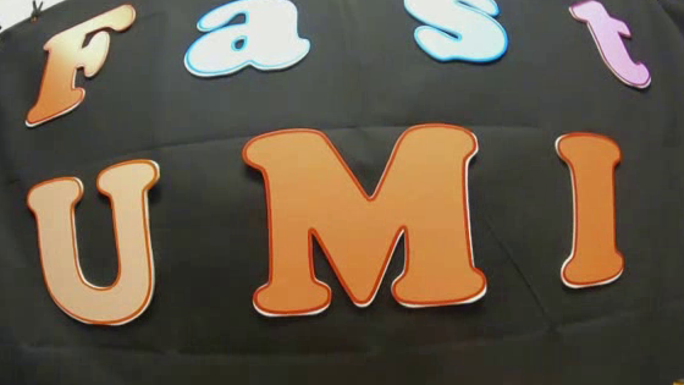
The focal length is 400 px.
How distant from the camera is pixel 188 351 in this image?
57.3 centimetres

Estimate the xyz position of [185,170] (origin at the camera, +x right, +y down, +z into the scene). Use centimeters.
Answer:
(-25.7, -4.9, 61.3)

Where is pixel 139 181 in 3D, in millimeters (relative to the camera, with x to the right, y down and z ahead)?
(-344, -34, 611)

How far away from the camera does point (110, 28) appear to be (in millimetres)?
693

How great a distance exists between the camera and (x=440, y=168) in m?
0.614

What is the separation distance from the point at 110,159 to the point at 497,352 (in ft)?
2.606

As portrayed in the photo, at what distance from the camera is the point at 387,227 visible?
596 millimetres

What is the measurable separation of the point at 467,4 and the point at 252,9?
413mm

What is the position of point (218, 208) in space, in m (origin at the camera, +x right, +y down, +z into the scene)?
(-0.198, 0.025, 0.603)

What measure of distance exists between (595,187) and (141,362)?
90.7 cm

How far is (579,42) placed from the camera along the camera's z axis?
2.080 ft

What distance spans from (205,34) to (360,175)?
42.6 centimetres

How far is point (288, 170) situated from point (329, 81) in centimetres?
18.8

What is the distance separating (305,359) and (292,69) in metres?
0.553

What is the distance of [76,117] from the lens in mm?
650

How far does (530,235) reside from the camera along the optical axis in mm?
619

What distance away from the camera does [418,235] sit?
596 millimetres

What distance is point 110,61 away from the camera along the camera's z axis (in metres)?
0.671
